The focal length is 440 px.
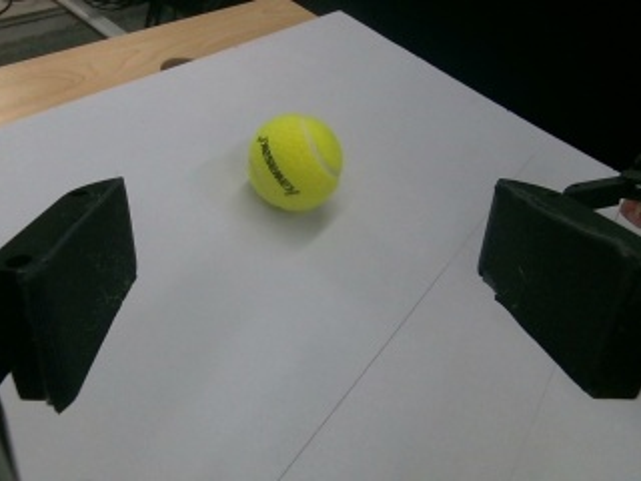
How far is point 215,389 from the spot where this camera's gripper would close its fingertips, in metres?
0.149

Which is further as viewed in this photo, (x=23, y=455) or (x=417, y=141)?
(x=417, y=141)

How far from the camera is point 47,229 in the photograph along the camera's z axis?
72 mm

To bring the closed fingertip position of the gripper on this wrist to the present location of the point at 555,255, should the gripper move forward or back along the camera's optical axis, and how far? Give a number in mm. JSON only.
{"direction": "back", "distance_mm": 23}

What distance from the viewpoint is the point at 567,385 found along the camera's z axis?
0.297m

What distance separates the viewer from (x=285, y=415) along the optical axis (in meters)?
0.225

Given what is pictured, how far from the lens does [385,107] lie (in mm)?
454

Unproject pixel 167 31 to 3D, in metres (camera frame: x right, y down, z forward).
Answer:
(-0.174, -0.238, 0.478)

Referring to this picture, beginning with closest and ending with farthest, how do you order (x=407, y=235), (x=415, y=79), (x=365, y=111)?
(x=407, y=235) < (x=365, y=111) < (x=415, y=79)

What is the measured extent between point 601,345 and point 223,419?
18.2 centimetres

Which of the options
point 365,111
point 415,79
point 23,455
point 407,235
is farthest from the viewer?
point 415,79

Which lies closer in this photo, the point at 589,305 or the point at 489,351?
the point at 589,305

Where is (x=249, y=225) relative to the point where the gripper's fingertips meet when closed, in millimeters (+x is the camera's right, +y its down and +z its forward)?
(-44, -6, 192)

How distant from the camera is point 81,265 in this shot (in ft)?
0.244

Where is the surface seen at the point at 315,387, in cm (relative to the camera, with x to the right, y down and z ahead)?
(-0.3, 8.1, 24.0)

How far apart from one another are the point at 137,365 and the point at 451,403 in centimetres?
17.9

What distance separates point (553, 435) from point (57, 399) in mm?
285

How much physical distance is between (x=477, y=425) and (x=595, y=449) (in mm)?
77

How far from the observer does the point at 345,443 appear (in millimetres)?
226

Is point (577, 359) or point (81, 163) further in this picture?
point (81, 163)

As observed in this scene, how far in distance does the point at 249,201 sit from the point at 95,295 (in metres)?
0.237

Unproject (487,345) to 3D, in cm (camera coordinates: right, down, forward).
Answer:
(10.9, 6.9, 29.7)

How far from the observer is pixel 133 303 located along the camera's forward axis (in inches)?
9.35

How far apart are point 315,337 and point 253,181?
4.47 inches

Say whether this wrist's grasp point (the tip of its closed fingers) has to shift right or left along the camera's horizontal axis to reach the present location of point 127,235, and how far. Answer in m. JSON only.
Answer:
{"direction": "left", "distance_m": 0.038}

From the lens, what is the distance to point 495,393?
27.6 cm

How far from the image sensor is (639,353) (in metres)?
0.075
